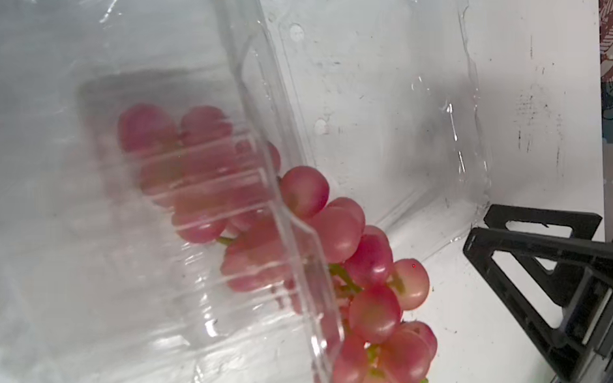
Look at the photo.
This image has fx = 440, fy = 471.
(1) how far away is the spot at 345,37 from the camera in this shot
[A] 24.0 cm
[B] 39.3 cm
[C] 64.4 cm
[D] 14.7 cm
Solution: A
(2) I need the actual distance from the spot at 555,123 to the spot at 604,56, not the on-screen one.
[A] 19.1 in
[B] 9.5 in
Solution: B
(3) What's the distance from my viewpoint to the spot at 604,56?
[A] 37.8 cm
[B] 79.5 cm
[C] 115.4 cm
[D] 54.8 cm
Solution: D
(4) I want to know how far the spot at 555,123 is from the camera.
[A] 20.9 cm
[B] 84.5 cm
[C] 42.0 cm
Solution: C
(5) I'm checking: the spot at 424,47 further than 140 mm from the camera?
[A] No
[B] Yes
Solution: B
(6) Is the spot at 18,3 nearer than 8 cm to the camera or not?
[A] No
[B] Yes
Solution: A
